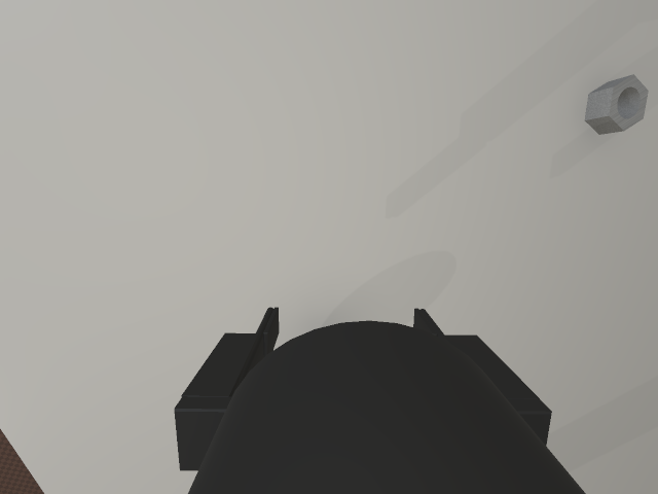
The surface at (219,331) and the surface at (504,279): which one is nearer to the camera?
The surface at (219,331).
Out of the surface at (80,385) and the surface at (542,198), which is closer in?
The surface at (80,385).
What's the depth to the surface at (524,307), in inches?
10.0 inches.
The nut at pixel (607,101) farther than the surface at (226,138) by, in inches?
1.5 inches.
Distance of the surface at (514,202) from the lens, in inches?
9.2 inches.
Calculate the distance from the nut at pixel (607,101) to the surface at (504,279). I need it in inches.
5.5 inches.
